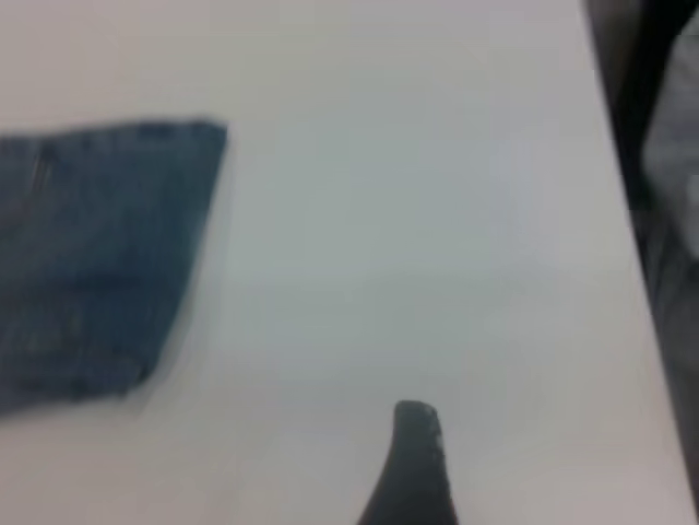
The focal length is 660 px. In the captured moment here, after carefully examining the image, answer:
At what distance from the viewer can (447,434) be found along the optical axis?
39.0 centimetres

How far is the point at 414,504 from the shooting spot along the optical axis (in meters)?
0.09

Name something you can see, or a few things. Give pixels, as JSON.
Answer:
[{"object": "pants", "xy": [99, 252]}]
